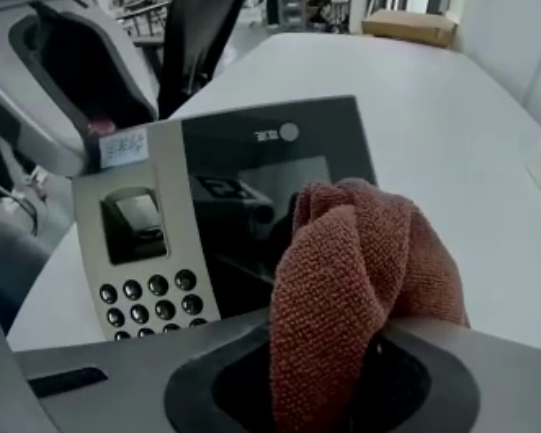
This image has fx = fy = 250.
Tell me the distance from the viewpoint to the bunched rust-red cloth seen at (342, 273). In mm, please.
67 millimeters
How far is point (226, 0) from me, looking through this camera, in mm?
526 millimeters
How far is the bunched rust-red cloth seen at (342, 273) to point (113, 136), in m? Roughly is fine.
0.11 meters
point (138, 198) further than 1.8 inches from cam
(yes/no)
Yes
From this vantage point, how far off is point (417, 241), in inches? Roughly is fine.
3 inches
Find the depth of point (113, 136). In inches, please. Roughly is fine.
4 inches
